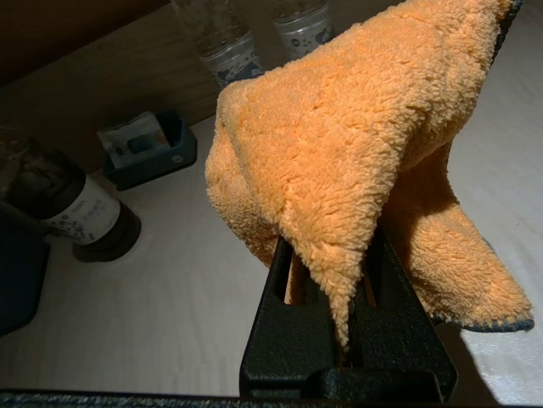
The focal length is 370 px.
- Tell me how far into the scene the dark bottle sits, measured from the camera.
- 36.8 cm
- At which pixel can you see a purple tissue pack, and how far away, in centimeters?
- I don't see a purple tissue pack.
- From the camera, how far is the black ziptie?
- This photo doesn't show any black ziptie.
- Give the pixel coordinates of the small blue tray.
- (x=149, y=148)
